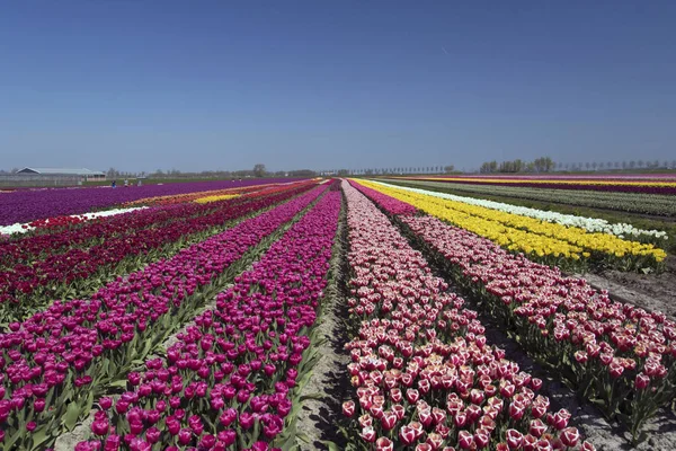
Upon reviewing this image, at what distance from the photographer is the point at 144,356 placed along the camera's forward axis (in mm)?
4801

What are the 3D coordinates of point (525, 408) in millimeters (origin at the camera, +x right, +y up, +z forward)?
(1563, -1525, 3123)

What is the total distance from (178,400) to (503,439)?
8.44 feet

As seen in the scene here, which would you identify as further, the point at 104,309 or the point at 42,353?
the point at 104,309

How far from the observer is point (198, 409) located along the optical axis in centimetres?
327

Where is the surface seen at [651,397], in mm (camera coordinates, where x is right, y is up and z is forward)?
(2887, -1581, 3449)

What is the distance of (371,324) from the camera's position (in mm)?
4785

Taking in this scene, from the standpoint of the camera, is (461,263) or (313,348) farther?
(461,263)

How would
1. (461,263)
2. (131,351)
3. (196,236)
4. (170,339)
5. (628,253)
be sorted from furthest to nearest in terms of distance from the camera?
(196,236)
(628,253)
(461,263)
(170,339)
(131,351)

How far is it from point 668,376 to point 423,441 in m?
2.76

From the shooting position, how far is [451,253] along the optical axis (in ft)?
26.8

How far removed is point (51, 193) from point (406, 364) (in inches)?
1560

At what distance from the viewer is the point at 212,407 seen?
3.08 m

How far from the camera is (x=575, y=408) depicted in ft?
13.0

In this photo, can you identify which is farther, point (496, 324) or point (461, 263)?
point (461, 263)

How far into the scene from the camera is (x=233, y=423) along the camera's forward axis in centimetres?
303

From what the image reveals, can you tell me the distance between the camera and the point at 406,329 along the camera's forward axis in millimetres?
4445

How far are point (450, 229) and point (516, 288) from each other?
6243 mm

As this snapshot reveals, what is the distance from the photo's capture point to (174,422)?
8.68 feet

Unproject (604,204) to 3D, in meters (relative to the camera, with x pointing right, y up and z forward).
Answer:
(16.00, 1.25, 22.52)

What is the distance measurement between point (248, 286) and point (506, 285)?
3966 mm

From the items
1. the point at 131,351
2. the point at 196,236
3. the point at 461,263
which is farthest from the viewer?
the point at 196,236

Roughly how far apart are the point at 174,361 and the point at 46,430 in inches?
41.6
